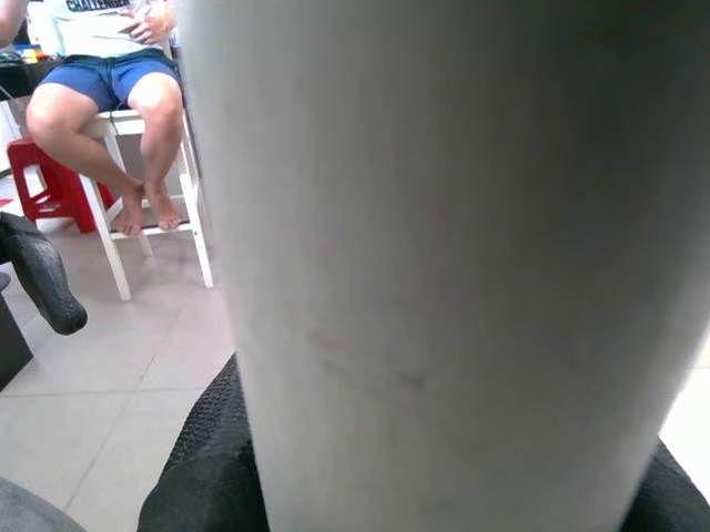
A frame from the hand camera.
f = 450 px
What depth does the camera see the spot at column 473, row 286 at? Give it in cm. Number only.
4.7

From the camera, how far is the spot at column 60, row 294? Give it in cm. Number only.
21.1

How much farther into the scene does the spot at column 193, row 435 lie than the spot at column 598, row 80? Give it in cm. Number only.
2.8

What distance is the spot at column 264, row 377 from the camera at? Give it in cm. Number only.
6.0

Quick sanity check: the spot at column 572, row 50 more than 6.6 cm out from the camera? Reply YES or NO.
NO

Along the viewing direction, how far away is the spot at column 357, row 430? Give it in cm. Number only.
5.7

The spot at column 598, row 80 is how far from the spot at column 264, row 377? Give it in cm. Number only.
5.1

